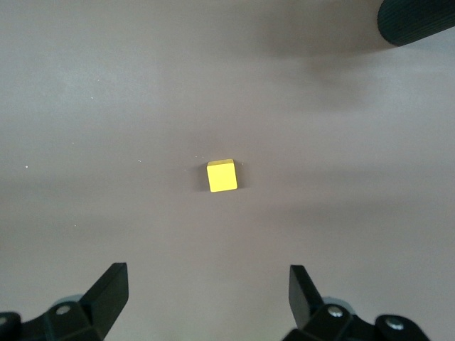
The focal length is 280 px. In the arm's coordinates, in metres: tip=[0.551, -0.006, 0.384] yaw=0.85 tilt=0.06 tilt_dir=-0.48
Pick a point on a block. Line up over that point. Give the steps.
Block: at (221, 176)
Where the gripper would land: (218, 172)
Gap right in the picture ≈ 0.005 m
Gap up in the picture ≈ -0.007 m
Picture right, in the arm's axes = (cos(yaw), sin(yaw)) = (cos(0.85), sin(0.85)) = (0.660, 0.751)
Picture up, in the arm's axes = (-sin(yaw), cos(yaw)) = (-0.751, 0.660)
Move = gap right × picture right + gap up × picture up = 0.005 × (0.660, 0.751) + (-0.007) × (-0.751, 0.660) = (0.009, -0.001) m
Goal = tip + move = (0.551, -0.006) + (0.009, -0.001) = (0.560, -0.007) m
Length of the move = √(0.009² + (-0.001)²) = 0.009 m
Already lined up (within 0.02 m)? 0.009 < 0.02, so yes
